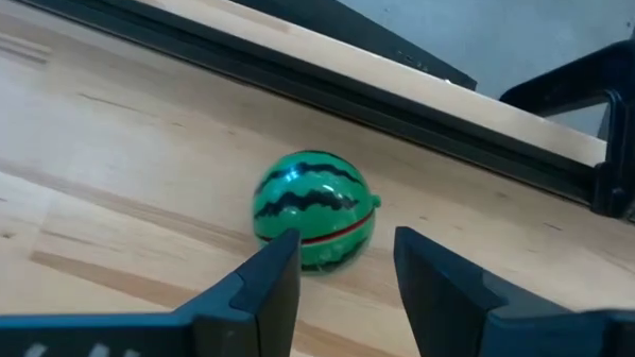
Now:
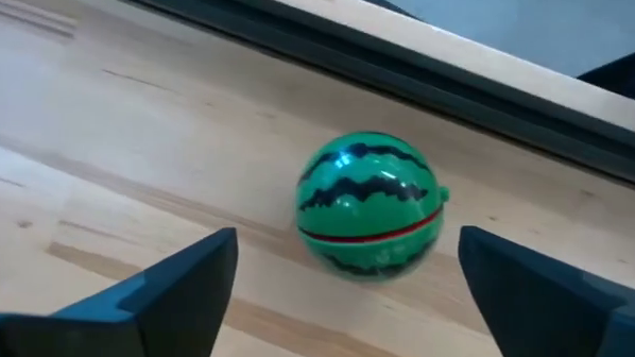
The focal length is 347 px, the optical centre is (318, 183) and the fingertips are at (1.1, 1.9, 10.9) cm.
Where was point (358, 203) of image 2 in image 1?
[300, 213]
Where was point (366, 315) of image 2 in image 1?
[317, 303]
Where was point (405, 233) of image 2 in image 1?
[340, 235]
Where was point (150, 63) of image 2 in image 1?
[121, 87]
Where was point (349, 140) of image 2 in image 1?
[295, 159]
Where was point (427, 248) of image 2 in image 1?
[359, 246]
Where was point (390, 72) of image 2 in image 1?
[331, 97]
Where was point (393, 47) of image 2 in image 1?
[332, 74]
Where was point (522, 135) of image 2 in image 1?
[451, 151]
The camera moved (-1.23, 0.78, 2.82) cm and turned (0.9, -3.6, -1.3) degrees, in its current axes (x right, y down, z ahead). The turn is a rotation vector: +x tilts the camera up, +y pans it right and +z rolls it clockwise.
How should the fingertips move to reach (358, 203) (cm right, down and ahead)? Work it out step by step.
In image 1: (300, 213)
Lens distortion: small
With the camera's turn undone = (300, 213) rotated by (-0.9, 3.6, 1.3) degrees = (321, 218)
Disparity in x = 321 - 358 = -37 px
Pixels from centre = 321 - 318 = 3 px
Depth = (focal length * move right - pixels from centre * move ahead) / disparity = (347 * (-1.23) - 3 * 2.82) / (-37) = (-426.81 - 8.46) / (-37) = -435.27 / (-37) = 11.8 cm
Right of the camera = (x - centre x) * depth / focal length = (358 - 318) * 11.8 / 347 = 1.4 cm
Down from the camera = (y - centre y) * depth / focal length = (203 - 183) * 11.8 / 347 = 0.7 cm
Offset = (right, down, depth) - fingertips = (1.4, 0.7, 11.8) - (1.1, 1.9, 10.9) = (0.3, -1.2, 0.9) cm
Between the fingers? maybe
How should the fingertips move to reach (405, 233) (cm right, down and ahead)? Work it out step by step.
In image 1: (340, 235)
Lens distortion: small
With the camera's turn undone = (340, 235) rotated by (-0.9, 3.6, 1.3) degrees = (361, 242)
Disparity in x = 361 - 405 = -44 px
Pixels from centre = 361 - 318 = 43 px
Depth = (focal length * move right - pixels from centre * move ahead) / disparity = (347 * (-1.23) - 43 * 2.82) / (-44) = (-426.81 - 121.26) / (-44) = -548.07 / (-44) = 12.5 cm
Right of the camera = (x - centre x) * depth / focal length = (405 - 318) * 12.5 / 347 = 3.1 cm
Down from the camera = (y - centre y) * depth / focal length = (233 - 183) * 12.5 / 347 = 1.8 cm
Offset = (right, down, depth) - fingertips = (3.1, 1.8, 12.5) - (1.1, 1.9, 10.9) = (2.0, -0.1, 1.6) cm
Between the fingers? no
